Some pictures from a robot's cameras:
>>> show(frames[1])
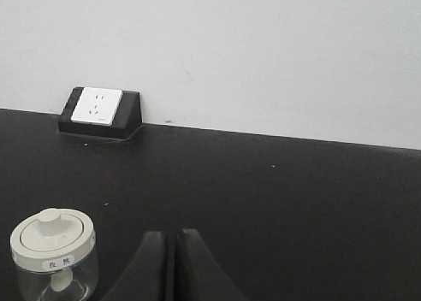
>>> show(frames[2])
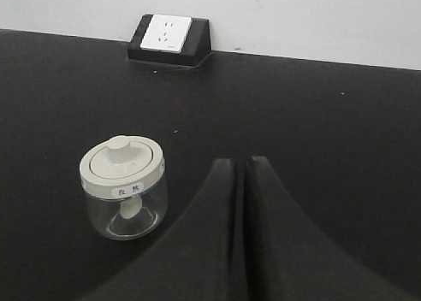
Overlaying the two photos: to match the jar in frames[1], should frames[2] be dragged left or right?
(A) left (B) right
A
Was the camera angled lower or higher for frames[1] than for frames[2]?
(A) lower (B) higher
B
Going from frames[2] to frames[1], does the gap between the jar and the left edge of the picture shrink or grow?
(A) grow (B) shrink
B
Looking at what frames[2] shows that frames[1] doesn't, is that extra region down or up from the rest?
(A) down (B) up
A
